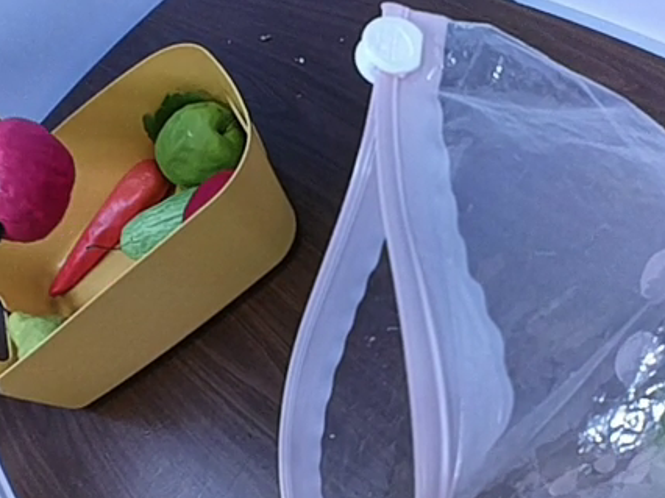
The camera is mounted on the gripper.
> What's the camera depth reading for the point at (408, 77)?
12.3 centimetres.
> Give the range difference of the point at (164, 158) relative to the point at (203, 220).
12.0 centimetres.
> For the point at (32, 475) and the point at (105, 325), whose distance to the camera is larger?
The point at (32, 475).
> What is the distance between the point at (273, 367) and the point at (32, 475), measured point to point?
28.3 centimetres.
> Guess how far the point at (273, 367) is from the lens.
38.6 centimetres.
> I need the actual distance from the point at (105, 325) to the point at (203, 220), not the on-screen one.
10.6 centimetres.
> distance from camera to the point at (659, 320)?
27.7 centimetres.
